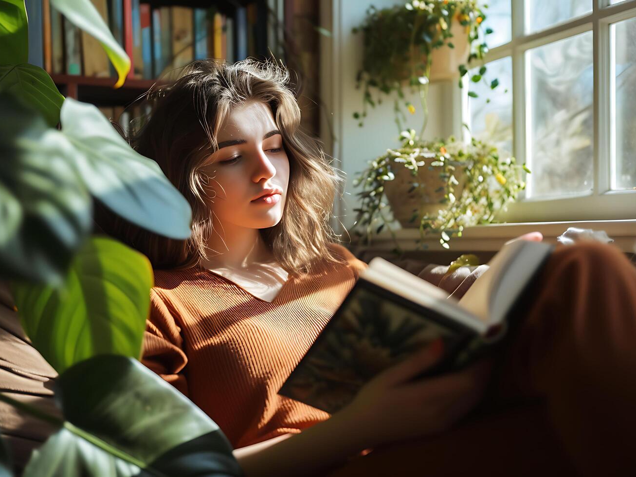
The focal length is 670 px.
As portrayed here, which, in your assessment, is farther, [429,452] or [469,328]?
[429,452]

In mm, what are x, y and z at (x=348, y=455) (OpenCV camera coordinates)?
(35, 255, 789)

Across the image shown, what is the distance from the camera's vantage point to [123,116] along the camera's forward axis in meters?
2.10

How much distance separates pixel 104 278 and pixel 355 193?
158cm

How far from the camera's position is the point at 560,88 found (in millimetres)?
1856

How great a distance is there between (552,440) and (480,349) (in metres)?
0.14

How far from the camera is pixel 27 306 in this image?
642mm

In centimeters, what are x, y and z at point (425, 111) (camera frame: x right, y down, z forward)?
(34, -40, 214)

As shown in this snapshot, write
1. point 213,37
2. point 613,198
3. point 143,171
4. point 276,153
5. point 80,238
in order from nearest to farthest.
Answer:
point 80,238, point 143,171, point 276,153, point 613,198, point 213,37

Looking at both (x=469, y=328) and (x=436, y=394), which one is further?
(x=436, y=394)

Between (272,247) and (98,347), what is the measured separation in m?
0.89

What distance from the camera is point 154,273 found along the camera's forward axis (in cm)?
131

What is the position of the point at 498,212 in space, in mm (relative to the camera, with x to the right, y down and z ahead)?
(509, -72, 1932)

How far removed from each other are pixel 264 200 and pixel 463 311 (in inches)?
30.6

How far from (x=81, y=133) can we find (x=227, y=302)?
75cm

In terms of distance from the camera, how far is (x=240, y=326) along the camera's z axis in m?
1.18

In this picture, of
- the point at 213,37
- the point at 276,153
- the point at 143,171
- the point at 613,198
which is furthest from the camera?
the point at 213,37

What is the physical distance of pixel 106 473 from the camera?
1.77ft

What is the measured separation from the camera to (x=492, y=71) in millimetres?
2092

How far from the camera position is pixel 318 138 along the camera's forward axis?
2.00m

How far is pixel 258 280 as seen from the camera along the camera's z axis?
1.38 meters

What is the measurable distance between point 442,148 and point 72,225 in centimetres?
154
